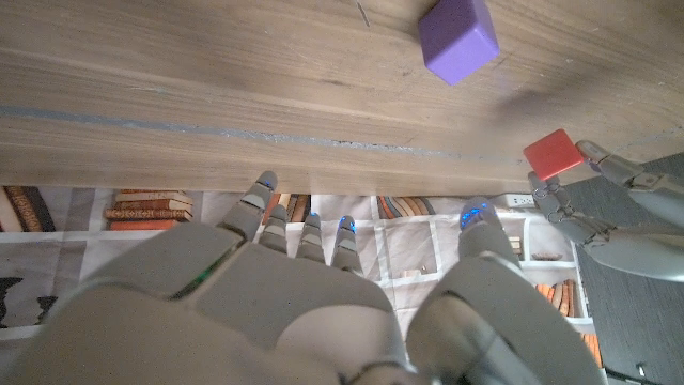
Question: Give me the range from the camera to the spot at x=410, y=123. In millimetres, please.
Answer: About 335mm

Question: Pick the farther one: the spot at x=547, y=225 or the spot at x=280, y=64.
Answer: The spot at x=547, y=225

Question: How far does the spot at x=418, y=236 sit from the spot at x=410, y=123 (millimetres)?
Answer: About 400mm

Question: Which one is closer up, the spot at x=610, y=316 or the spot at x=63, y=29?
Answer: The spot at x=63, y=29

